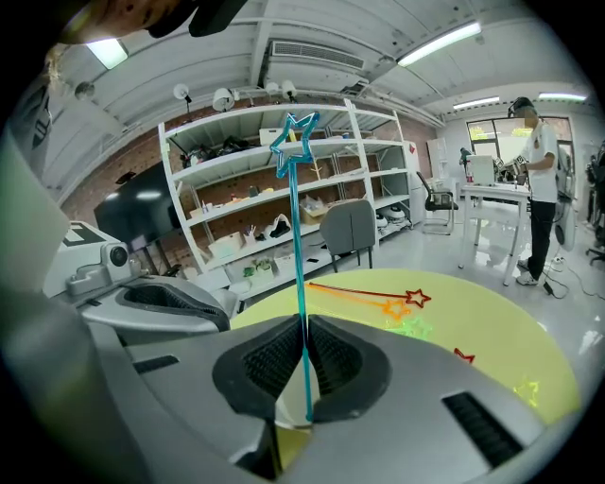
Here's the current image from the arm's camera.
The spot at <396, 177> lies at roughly 2110 mm from the camera.
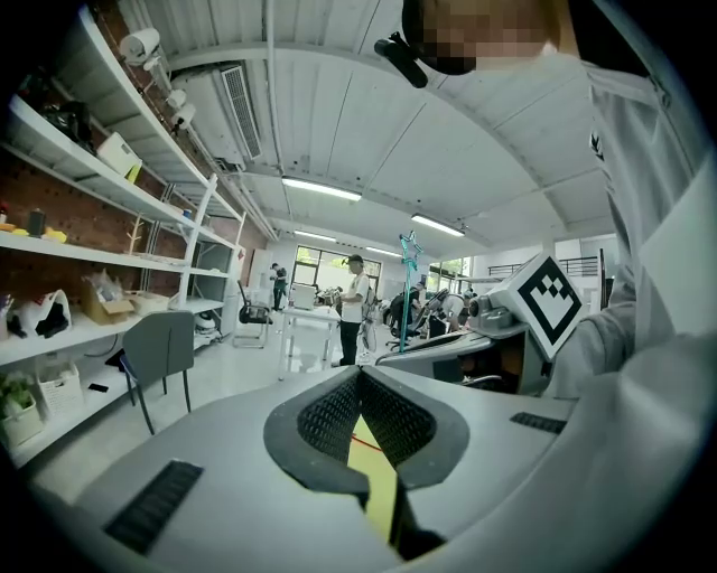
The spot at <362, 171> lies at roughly 2312 mm from the camera.
